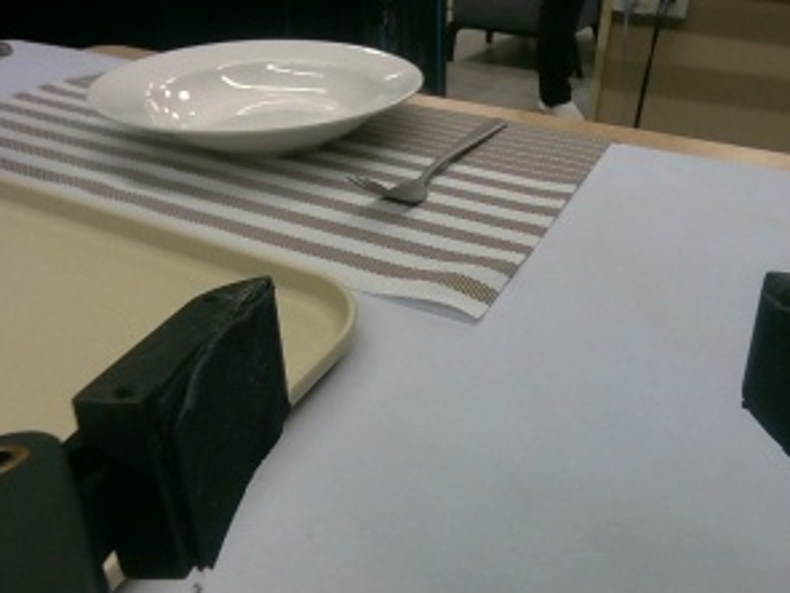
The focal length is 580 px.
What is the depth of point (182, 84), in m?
0.419
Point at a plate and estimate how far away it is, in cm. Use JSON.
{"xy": [252, 97], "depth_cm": 44.4}
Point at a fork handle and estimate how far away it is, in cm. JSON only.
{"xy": [492, 126], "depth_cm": 43.2}
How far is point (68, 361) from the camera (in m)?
0.209
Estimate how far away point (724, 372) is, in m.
0.222
